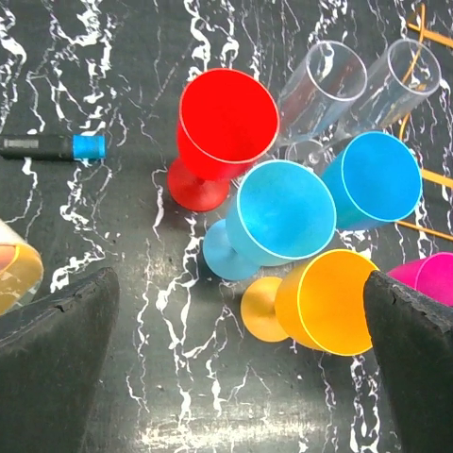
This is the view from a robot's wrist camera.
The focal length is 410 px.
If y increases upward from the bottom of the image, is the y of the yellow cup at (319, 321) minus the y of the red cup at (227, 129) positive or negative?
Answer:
Negative
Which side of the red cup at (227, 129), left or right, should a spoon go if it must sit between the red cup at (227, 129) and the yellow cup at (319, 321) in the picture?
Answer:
Right
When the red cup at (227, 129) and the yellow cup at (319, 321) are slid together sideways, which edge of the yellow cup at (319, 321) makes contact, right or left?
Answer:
Left
